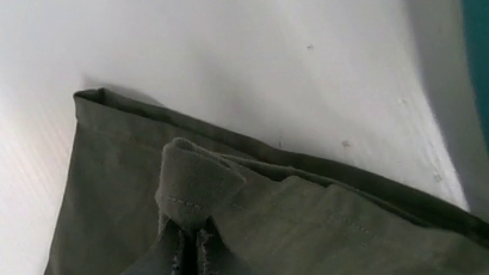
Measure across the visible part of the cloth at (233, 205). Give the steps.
Actual size: about 25.0 cm
Edge pixels: (63, 198), (472, 215)
Size in the image = sqrt((472 - 63)^2 + (215 - 198)^2) = 409 px
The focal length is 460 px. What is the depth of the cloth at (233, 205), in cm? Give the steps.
Depth = focal length * actual size / size in the image = 460 * 25.0 / 409 = 28.1 cm
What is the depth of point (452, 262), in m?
0.246
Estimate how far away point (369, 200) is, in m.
0.253
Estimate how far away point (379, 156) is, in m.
0.260
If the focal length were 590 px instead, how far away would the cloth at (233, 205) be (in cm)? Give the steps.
Depth = focal length * actual size / size in the image = 590 * 25.0 / 409 = 36.1 cm
